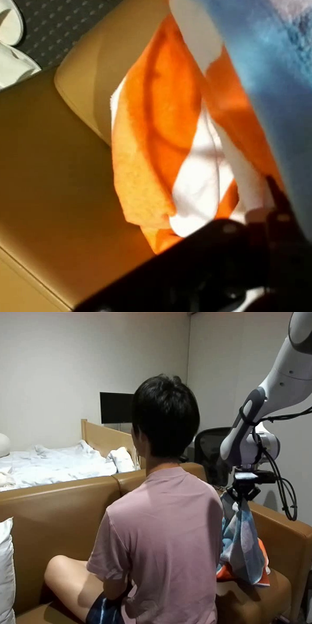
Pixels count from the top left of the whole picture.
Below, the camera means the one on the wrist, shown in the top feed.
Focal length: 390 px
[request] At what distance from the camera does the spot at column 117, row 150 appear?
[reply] 44.5 cm
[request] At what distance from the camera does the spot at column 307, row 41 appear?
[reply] 15.1 cm
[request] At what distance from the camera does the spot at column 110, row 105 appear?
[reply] 55.3 cm
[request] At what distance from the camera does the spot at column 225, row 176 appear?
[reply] 39.2 cm
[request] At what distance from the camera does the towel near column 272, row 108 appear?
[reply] 14.0 cm
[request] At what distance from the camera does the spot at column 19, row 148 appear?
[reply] 46.1 cm
